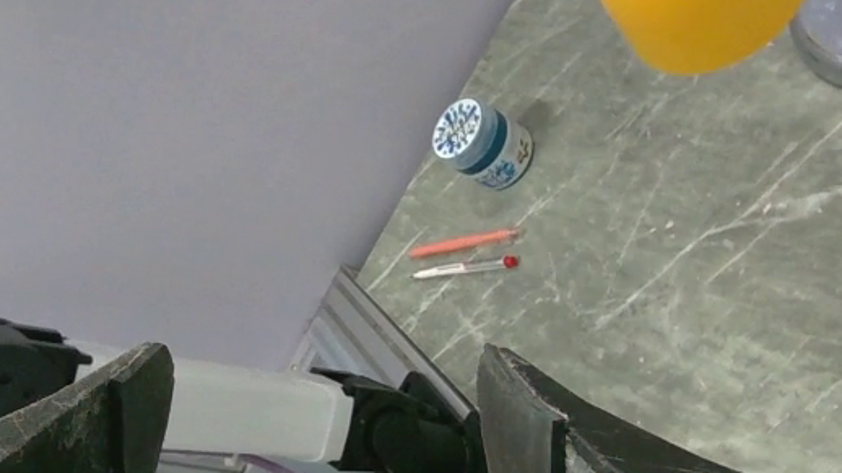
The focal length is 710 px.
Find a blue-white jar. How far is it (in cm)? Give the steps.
Pixel: (483, 143)
Edges: (439, 118), (526, 168)
Size in pixels = √((526 − 439)² + (168 − 118)²) = 100 px
True size ≈ 9.2 cm
Distance = focal length × true size / size in pixels = 710 × 9.2 / 100 = 65.3 cm
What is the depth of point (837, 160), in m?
0.44
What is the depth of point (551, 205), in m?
0.61
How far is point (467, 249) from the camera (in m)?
0.68
